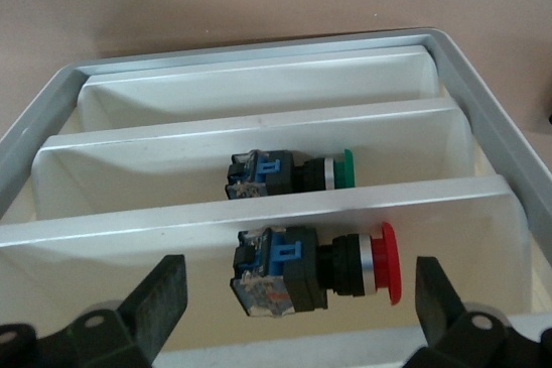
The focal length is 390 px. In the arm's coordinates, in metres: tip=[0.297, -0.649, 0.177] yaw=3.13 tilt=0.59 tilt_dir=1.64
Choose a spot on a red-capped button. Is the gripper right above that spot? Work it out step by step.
Red-capped button: at (317, 267)
Where the gripper would land: (300, 229)
Offset right in the picture ≈ 0.007 m
Offset up in the picture ≈ -0.011 m
Picture right, in the arm's axes = (cos(yaw), sin(yaw)) = (cos(3.13), sin(3.13)) = (-1.000, 0.012)
Picture up, in the arm's axes = (-sin(yaw), cos(yaw)) = (-0.012, -1.000)
Move = offset right × picture right + offset up × picture up = 0.007 × (-1.000, 0.012) + (-0.011) × (-0.012, -1.000) = (-0.007, 0.011) m
Target = tip + move = (0.297, -0.649) + (-0.007, 0.011) = (0.290, -0.638) m
Distance to move = √((-0.007)² + 0.011²) = 0.013 m
Lined up (within 0.02 m)? 0.013 < 0.02, so yes
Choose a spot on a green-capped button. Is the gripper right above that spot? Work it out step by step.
Green-capped button: at (292, 173)
Where the gripper would land: (300, 229)
Offset right in the picture ≈ -0.005 m
Offset up in the picture ≈ -0.017 m (measured parallel to the ground, though from here the point appears above the landing spot)
Picture right, in the arm's axes = (cos(yaw), sin(yaw)) = (cos(3.13), sin(3.13)) = (-1.000, 0.012)
Picture up, in the arm's axes = (-sin(yaw), cos(yaw)) = (-0.012, -1.000)
Move = offset right × picture right + offset up × picture up = -0.005 × (-1.000, 0.012) + (-0.017) × (-0.012, -1.000) = (0.005, 0.017) m
Target = tip + move = (0.297, -0.649) + (0.005, 0.017) = (0.302, -0.632) m
Distance to move = √(0.005² + 0.017²) = 0.018 m
Lined up (within 0.02 m)? 0.018 < 0.02, so yes
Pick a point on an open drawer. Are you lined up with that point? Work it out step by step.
Open drawer: at (484, 137)
Where the gripper would land: (300, 229)
Offset right in the picture ≈ 0.103 m
Offset up in the picture ≈ 0.012 m
Picture right, in the arm's axes = (cos(yaw), sin(yaw)) = (cos(3.13), sin(3.13)) = (-1.000, 0.012)
Picture up, in the arm's axes = (-sin(yaw), cos(yaw)) = (-0.012, -1.000)
Move = offset right × picture right + offset up × picture up = 0.103 × (-1.000, 0.012) + 0.012 × (-0.012, -1.000) = (-0.103, -0.011) m
Target = tip + move = (0.297, -0.649) + (-0.103, -0.011) = (0.194, -0.660) m
Distance to move = √((-0.103)² + (-0.011)²) = 0.104 m
Lined up (within 0.02 m)? 0.104 ≥ 0.02, so no
